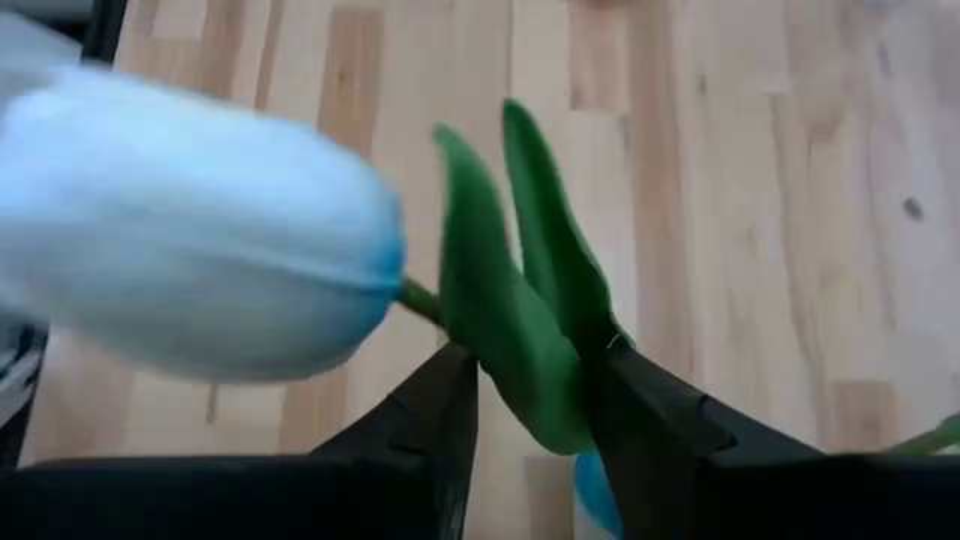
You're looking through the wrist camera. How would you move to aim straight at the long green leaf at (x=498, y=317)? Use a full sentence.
In the plane normal to the approach direction, the tool must move to align with the long green leaf at (x=498, y=317) by 0.8 cm left and 1.4 cm up.
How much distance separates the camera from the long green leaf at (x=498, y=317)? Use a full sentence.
The long green leaf at (x=498, y=317) lies at roughly 9.5 cm from the camera.
